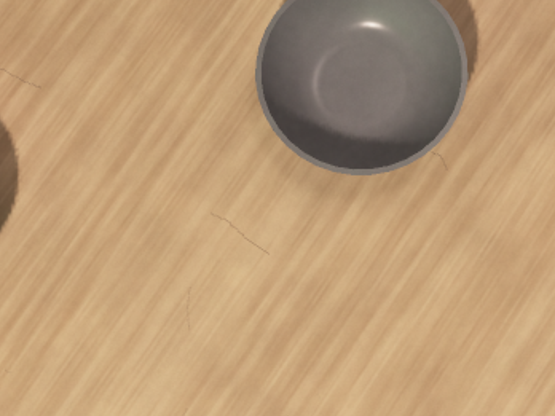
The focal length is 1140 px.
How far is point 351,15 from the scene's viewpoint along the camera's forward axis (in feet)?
1.997

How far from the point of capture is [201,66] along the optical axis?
2.045ft

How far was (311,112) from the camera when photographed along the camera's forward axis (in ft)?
1.991

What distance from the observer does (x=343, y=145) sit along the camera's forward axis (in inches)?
23.58

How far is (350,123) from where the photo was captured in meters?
0.605

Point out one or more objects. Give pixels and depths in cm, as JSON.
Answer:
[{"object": "bowl", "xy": [361, 72], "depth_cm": 60.9}]

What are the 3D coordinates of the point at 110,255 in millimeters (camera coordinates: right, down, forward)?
(-86, 25, 611)

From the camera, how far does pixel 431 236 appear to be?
1.952 feet

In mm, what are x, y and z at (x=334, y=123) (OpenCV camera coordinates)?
(30, -45, 606)

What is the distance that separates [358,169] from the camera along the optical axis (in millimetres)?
575

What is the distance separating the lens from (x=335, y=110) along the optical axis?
1.993 feet
